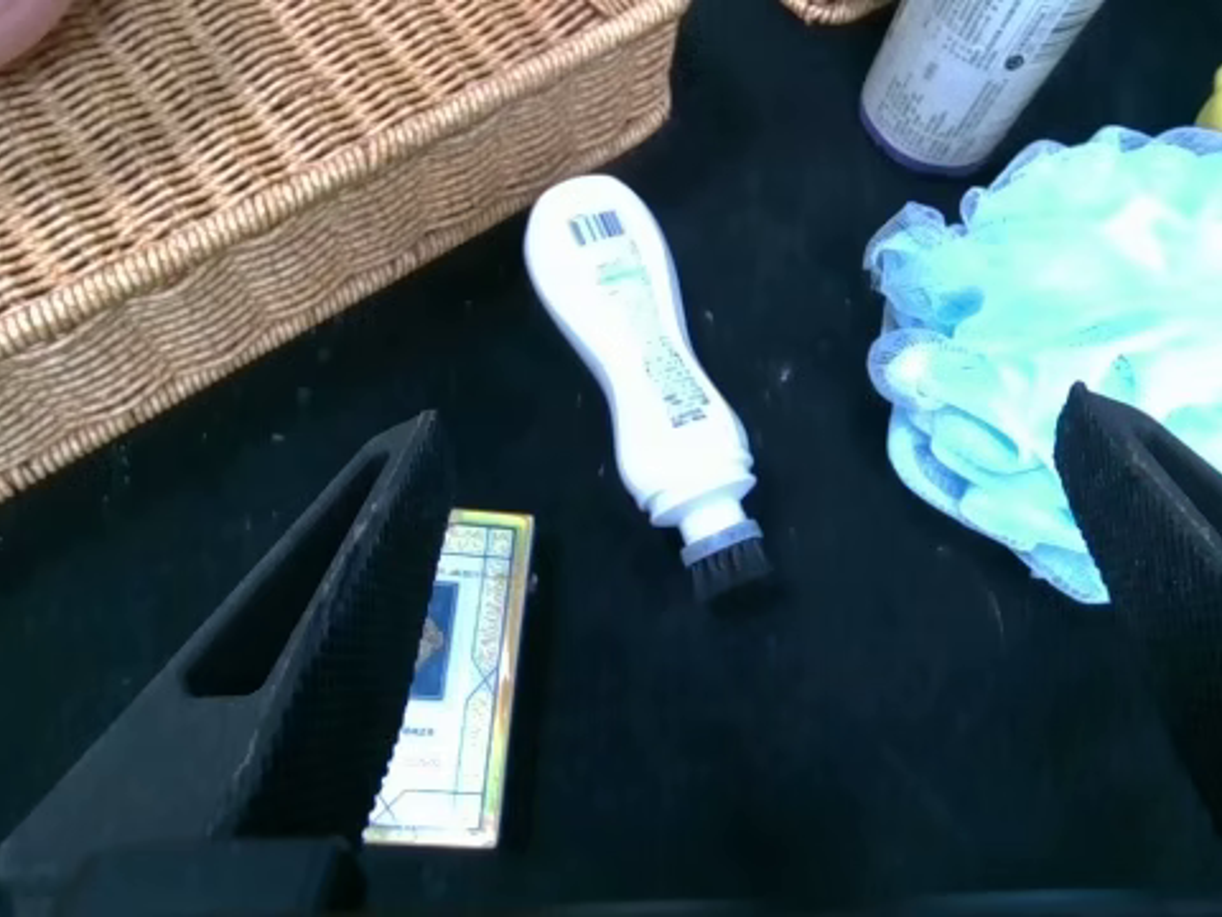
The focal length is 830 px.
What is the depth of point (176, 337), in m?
0.246
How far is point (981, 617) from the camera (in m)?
0.287
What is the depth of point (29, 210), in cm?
27.2
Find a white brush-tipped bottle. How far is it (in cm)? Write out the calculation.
Position in the image: (596, 250)
Opposite edges: (566, 181), (732, 586)
Apparent span = √((732 - 566)² + (586 - 181)²) = 438 px
Actual span ≈ 14.7 cm
Distance from the camera = focal length · actual span / apparent span = 830 · 14.7 / 438 = 27.9 cm
